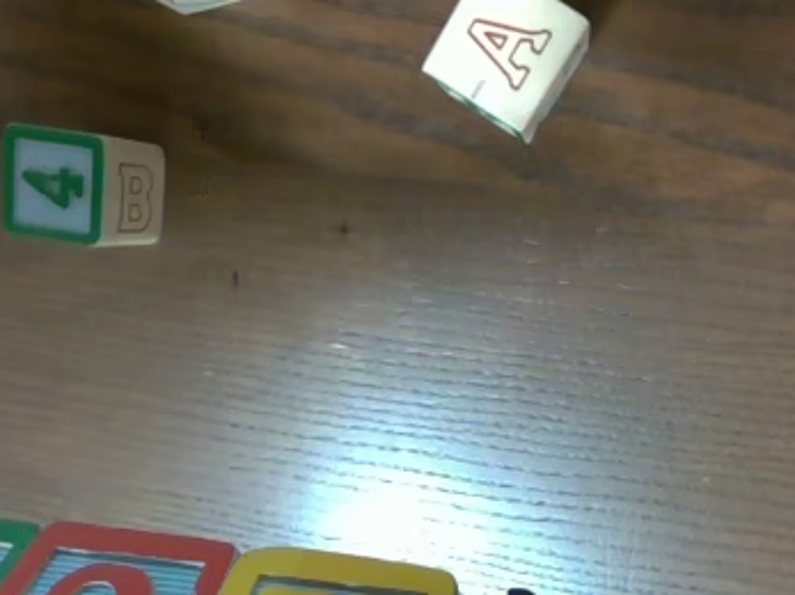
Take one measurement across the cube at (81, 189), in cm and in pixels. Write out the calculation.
Real span: about 2.8 cm
Edges: (74, 240), (90, 134)
Apparent span = sqrt((90 - 74)^2 + (240 - 134)^2) = 107 px
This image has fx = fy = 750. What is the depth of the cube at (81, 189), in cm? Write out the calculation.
Distance = focal length * real span / apparent span = 750 * 2.8 / 107 = 19.6 cm
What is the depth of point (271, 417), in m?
0.235
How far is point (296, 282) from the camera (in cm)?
22.5
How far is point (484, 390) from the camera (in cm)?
22.4
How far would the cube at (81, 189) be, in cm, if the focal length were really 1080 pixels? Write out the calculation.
Distance = focal length * real span / apparent span = 1080 * 2.8 / 107 = 28.3 cm
